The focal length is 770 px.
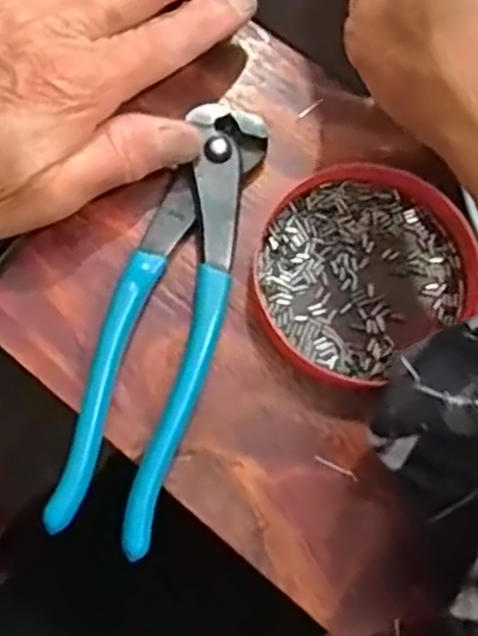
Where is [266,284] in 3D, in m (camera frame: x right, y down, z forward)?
(0.010, -0.013, 0.289)

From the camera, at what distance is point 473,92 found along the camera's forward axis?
0.658 ft

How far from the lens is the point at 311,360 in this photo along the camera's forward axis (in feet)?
0.933

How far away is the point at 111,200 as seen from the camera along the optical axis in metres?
0.294

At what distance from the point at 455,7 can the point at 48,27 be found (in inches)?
5.17

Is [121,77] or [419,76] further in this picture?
[121,77]

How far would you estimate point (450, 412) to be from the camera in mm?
192

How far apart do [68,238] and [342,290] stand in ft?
0.345

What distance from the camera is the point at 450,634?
237mm

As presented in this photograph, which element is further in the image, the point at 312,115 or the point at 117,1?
the point at 312,115

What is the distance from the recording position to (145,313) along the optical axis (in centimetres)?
28.5

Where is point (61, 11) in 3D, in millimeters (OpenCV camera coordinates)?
(-61, -107, 256)

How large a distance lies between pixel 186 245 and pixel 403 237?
82mm

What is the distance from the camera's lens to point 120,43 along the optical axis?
26.1 centimetres

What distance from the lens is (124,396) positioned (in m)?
0.277

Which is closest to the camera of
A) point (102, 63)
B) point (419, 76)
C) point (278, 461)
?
point (419, 76)

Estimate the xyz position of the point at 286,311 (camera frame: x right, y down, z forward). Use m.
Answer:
(0.017, -0.003, 0.287)

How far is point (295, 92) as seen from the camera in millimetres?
314

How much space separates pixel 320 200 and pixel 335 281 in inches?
1.25

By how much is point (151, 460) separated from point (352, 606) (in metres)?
0.084

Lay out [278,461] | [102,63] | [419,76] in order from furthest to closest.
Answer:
1. [278,461]
2. [102,63]
3. [419,76]

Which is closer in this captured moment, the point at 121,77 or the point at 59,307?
the point at 121,77

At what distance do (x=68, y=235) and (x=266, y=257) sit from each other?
7.6 centimetres
